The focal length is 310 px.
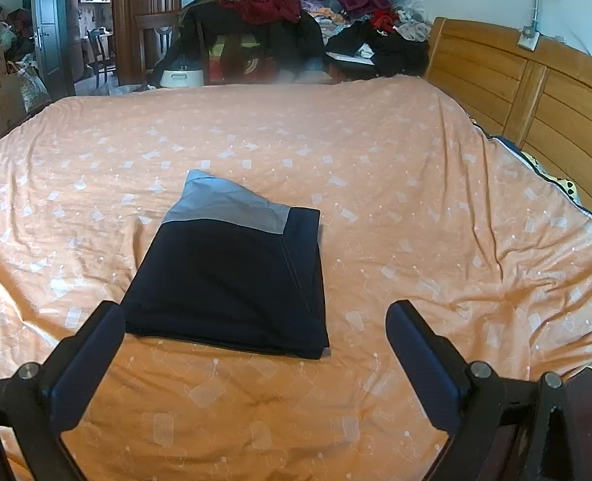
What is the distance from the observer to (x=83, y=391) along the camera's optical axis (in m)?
0.07

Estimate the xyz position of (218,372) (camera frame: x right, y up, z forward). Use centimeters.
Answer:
(-8.1, -14.8, 30.7)

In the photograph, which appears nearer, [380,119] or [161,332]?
[161,332]

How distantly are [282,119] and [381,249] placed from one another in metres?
0.62

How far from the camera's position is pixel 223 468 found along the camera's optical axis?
0.759 ft

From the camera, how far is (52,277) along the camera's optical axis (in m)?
0.35

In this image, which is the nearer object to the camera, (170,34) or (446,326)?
(446,326)

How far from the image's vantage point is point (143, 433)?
0.763ft

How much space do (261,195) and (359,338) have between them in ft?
1.17

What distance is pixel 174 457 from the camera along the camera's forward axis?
22.4cm

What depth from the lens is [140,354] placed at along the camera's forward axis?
303 mm

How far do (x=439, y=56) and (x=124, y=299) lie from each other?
5.287 feet

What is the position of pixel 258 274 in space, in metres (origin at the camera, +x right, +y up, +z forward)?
(-0.050, -0.045, 0.405)

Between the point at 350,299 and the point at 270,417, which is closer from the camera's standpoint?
the point at 270,417

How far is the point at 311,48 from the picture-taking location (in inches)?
54.34

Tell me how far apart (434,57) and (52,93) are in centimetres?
271.6

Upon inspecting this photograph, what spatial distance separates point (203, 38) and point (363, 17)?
0.93 meters

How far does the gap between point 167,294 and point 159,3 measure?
2.15 meters

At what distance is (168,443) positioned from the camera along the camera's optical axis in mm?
233

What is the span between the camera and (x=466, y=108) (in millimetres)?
1066

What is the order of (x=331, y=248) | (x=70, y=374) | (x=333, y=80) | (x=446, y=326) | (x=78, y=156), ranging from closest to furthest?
(x=70, y=374) → (x=446, y=326) → (x=331, y=248) → (x=78, y=156) → (x=333, y=80)

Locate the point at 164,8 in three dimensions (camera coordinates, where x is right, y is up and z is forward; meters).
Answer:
(-0.848, 1.599, 1.495)

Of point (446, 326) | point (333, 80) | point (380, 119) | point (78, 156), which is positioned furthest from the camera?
point (333, 80)
